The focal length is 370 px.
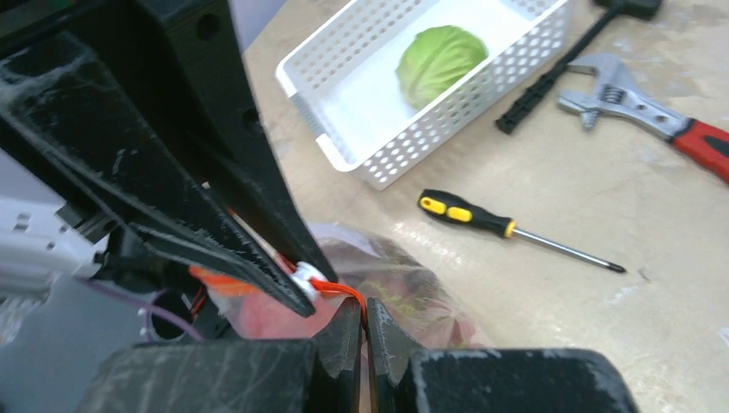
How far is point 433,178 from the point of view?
43.0 cm

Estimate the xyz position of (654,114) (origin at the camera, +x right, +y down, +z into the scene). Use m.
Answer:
(0.267, -0.091, 0.348)

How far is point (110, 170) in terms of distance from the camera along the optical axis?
9.7 centimetres

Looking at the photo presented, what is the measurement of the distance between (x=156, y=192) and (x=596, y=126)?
1.329 ft

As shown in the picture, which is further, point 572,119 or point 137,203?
point 572,119

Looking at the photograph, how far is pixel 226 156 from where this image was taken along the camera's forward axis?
0.418 feet

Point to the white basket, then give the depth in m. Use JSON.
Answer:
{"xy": [378, 155], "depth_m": 0.383}

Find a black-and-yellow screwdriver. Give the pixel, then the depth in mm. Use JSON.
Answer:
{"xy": [481, 222], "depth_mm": 371}

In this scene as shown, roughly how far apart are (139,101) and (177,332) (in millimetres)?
466

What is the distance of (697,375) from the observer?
283 mm

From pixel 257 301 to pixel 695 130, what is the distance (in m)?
0.393

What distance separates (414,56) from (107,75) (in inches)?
13.77

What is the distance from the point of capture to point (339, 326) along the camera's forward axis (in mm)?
103

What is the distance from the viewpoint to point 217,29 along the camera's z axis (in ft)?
0.341

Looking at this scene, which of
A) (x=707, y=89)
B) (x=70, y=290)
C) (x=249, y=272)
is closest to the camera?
(x=249, y=272)

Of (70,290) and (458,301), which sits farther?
(70,290)

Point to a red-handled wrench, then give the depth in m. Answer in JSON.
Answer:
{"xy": [653, 116], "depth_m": 0.348}

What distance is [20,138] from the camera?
10.8cm

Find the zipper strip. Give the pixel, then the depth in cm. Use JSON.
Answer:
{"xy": [342, 291], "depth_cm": 14.8}

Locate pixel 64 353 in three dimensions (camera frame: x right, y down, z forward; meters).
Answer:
(-0.478, 0.221, 0.574)

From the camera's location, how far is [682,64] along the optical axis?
0.364m

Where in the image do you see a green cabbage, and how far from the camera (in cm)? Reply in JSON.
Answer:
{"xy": [441, 53], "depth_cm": 37.8}
